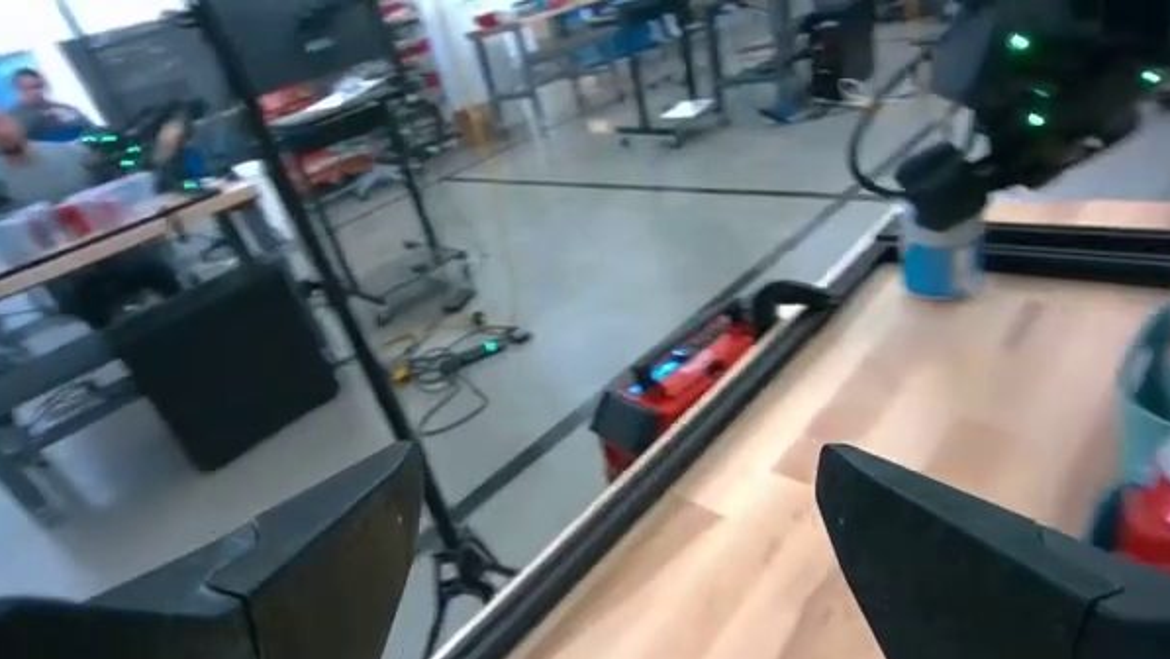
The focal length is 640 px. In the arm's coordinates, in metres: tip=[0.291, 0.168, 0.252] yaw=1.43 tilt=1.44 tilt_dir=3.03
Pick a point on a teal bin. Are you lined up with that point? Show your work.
Teal bin: pixel (1151, 379)
Spot straight below the gripper: below the picture
Error right in the picture: about 0.300 m
Error up in the picture: about 0.236 m
Picture right, in the arm's axes = (cos(yaw), sin(yaw)) = (cos(1.43), sin(1.43)) = (0.140, 0.990)
Picture up, in the arm's axes = (-sin(yaw), cos(yaw)) = (-0.990, 0.140)
Move = error right * picture right + error up * picture up = 0.300 * (0.140, 0.990) + 0.236 * (-0.990, 0.140) = (-0.192, 0.330) m
Target = tip + move = (0.291, 0.168) + (-0.192, 0.330) = (0.099, 0.498) m
Length of the move = sqrt((-0.192)^2 + 0.330^2) = 0.382 m
Lined up (within 0.02 m)? 0.382 >= 0.02, so no
